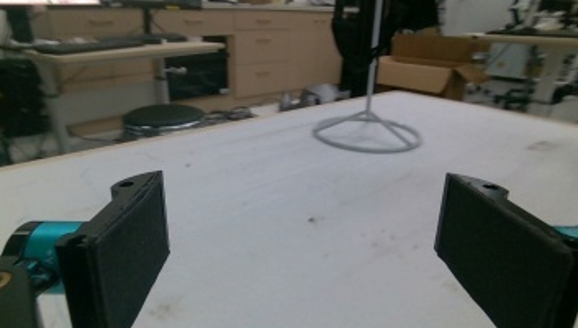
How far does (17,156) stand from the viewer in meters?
1.846

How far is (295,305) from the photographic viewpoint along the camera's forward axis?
19.1 centimetres

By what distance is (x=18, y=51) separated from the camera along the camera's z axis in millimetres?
1306

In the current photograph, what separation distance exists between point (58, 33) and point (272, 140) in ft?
7.286

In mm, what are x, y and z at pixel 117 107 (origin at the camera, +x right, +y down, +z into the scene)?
(-887, -291, 1785)

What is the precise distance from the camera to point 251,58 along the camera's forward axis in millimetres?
2970

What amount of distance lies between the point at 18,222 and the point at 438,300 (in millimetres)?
291

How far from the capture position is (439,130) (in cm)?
50.6

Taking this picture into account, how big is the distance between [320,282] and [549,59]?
2.081 metres

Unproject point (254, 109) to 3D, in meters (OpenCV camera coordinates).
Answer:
(-0.298, -0.465, 3.030)

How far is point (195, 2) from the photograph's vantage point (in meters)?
1.816

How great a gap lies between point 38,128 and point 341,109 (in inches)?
91.44

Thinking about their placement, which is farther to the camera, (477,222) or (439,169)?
(439,169)

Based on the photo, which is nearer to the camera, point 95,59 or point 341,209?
point 341,209

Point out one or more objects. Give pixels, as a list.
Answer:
- base ring (365,135)

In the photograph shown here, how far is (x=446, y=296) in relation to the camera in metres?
0.204

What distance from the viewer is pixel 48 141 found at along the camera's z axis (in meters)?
2.068
